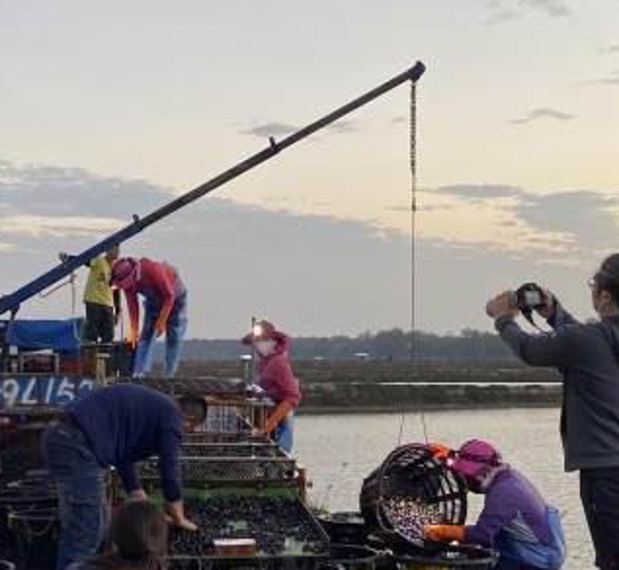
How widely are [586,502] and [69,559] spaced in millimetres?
3195

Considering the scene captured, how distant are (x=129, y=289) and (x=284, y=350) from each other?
3.73m

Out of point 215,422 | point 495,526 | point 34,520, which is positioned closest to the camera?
point 495,526

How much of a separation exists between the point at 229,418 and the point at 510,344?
6.23 m

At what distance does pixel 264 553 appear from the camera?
26.0ft

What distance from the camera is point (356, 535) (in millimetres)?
9827

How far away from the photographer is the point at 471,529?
27.8 feet

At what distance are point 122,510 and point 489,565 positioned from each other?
416 centimetres

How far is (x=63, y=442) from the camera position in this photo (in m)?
6.98

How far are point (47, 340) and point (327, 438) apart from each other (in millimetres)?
17627

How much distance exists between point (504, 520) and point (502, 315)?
2.42 m

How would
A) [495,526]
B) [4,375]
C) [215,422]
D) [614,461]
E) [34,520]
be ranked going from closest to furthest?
[614,461]
[495,526]
[34,520]
[215,422]
[4,375]

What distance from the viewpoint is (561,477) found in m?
23.9

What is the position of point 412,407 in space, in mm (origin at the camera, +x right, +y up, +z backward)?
(4961, -5923, -55413)

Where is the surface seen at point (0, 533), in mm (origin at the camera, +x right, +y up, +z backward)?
(-3105, -2507, -11144)

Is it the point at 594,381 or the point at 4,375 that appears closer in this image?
the point at 594,381

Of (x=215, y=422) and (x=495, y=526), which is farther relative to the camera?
(x=215, y=422)

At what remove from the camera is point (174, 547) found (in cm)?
795

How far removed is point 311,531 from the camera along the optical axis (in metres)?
8.54

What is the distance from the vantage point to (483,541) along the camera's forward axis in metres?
8.36

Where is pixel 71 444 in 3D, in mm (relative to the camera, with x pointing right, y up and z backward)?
(-1483, -991, -6971)

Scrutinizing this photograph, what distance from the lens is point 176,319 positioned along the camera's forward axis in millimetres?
15588
